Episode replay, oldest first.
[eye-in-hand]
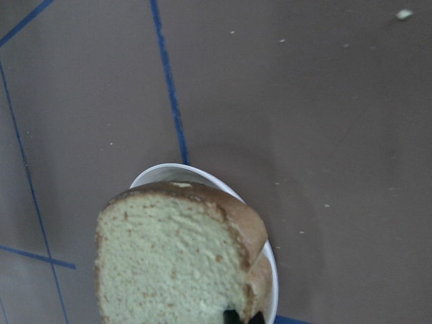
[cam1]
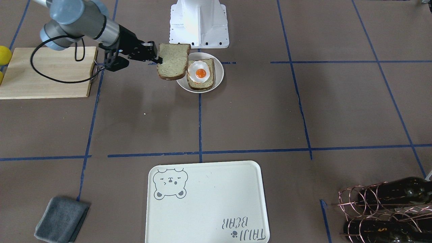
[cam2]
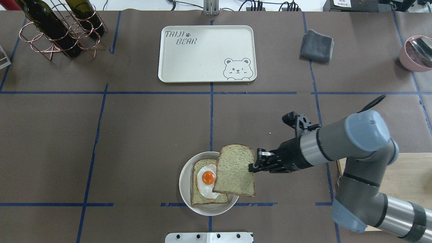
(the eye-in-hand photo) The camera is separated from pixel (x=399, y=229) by 220 millimetres.
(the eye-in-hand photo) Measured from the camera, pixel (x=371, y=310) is 244 millimetres away.
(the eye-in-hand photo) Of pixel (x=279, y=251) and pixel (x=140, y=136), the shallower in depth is pixel (x=279, y=251).
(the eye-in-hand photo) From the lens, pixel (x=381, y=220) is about 227 millimetres away.
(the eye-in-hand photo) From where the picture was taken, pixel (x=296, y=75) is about 241 millimetres away.
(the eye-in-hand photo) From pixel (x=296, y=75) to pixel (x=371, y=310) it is 193 millimetres.
